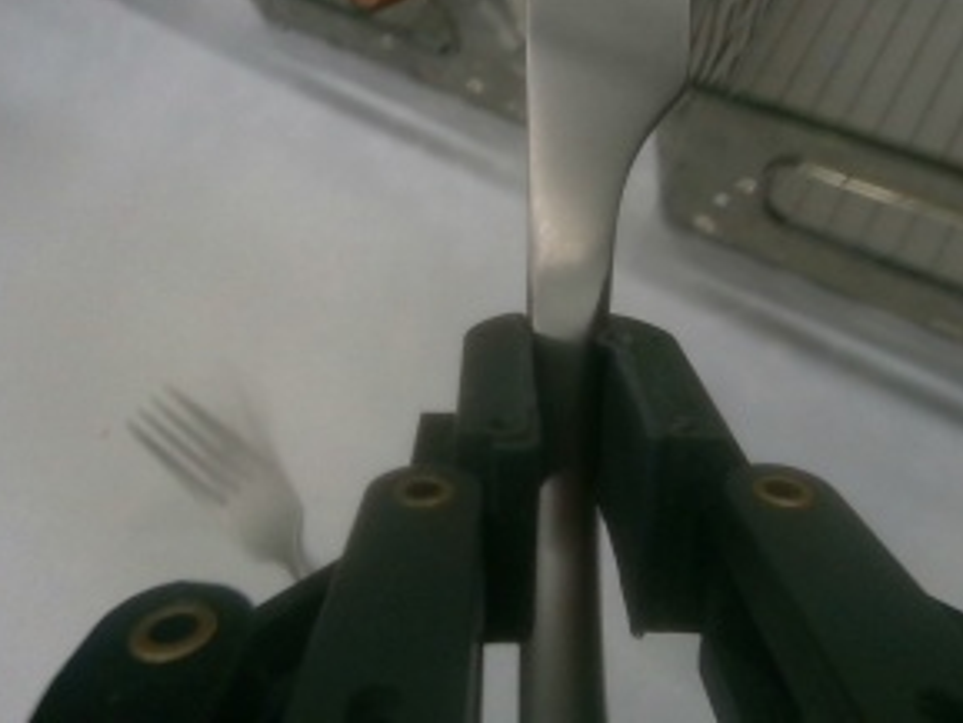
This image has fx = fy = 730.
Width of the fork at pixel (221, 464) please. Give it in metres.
0.026 m.

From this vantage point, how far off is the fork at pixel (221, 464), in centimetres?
23.8 cm.

